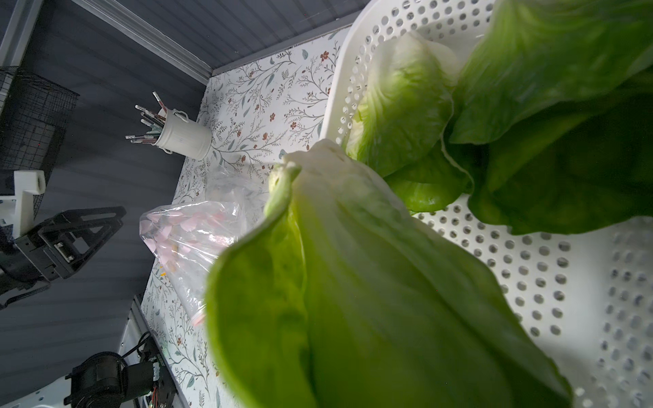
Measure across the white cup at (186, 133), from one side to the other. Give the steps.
Real size ≈ 8.7 cm
Edge pixels: (178, 153), (192, 120)
Size in pixels = sqrt((192 - 178)^2 + (153 - 120)^2) = 36 px
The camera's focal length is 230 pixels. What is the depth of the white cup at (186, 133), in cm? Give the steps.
Distance = focal length * real size / size in pixels = 230 * 8.7 / 36 = 55.6 cm
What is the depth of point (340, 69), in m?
0.26
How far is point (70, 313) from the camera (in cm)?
63.9
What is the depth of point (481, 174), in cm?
14.6
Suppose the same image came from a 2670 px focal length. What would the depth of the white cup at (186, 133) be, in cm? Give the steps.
Distance = focal length * real size / size in pixels = 2670 * 8.7 / 36 = 645.2 cm
